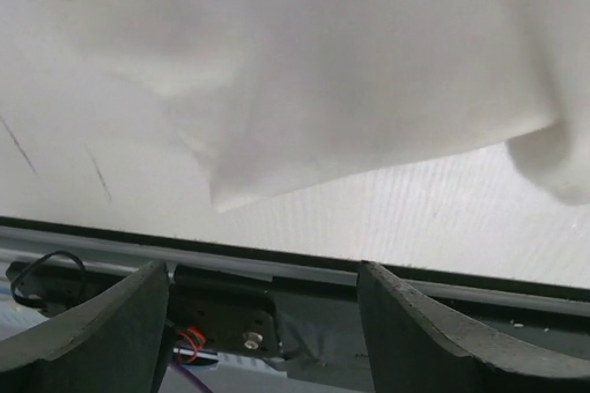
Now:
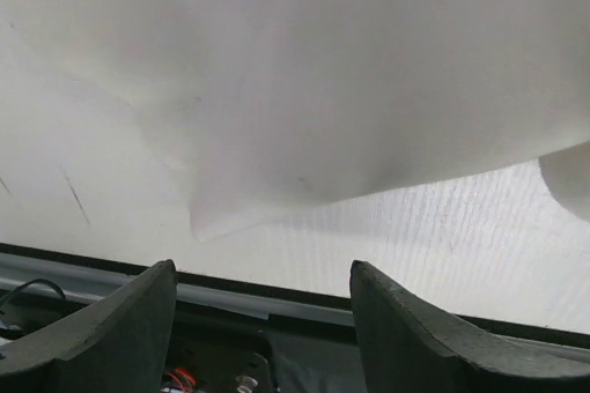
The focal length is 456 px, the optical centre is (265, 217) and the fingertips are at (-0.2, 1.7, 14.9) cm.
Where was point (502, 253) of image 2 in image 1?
[477, 217]
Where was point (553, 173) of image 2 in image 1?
[517, 153]
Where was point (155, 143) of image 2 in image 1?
[179, 129]
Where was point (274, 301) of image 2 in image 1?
[278, 264]
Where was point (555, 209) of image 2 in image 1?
[519, 181]
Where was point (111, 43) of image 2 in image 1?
[146, 43]
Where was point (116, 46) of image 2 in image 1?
[150, 46]
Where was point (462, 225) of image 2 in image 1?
[443, 195]
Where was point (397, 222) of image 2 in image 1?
[389, 193]
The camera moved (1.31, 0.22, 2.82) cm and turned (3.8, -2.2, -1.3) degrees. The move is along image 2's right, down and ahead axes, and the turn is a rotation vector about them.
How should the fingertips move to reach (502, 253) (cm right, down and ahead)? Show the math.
Same point in image 1: (477, 217)
Lens distortion: small
With the camera's turn undone = (477, 217) rotated by (-3.8, 2.2, 1.3) degrees = (499, 253)
Disparity in x = 499 - 502 = -3 px, too small to triangulate
Depth ~ 16.7 cm
Right of the camera = (x - centre x) * depth / focal length = (502 - 265) * 16.7 / 456 = 8.7 cm
Down from the camera = (y - centre y) * depth / focal length = (253 - 217) * 16.7 / 456 = 1.3 cm
From the fingertips = (right, down, depth) - fingertips = (8.7, 1.3, 16.7) - (-0.2, 1.7, 14.9) = (8.9, -0.4, 1.8) cm
Between the fingers? no
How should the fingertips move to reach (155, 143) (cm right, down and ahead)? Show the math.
Same point in image 1: (179, 129)
Lens distortion: small
With the camera's turn undone = (179, 129) rotated by (-3.8, 2.2, 1.3) degrees = (199, 159)
Disparity in x = 199 - 155 = 44 px
Pixels from centre = 199 - 265 = -66 px
Depth = (focal length * move right - pixels from centre * move ahead) / disparity = (456 * 1.31 - (-66) * 2.82) / 44 = (597.36 - (-186.12)) / 44 = 783.48 / 44 = 17.8 cm
Right of the camera = (x - centre x) * depth / focal length = (155 - 265) * 17.8 / 456 = -4.3 cm
Down from the camera = (y - centre y) * depth / focal length = (143 - 217) * 17.8 / 456 = -2.9 cm
From the fingertips = (right, down, depth) - fingertips = (-4.3, -2.9, 17.8) - (-0.2, 1.7, 14.9) = (-4.1, -4.6, 2.9) cm
Between the fingers? no
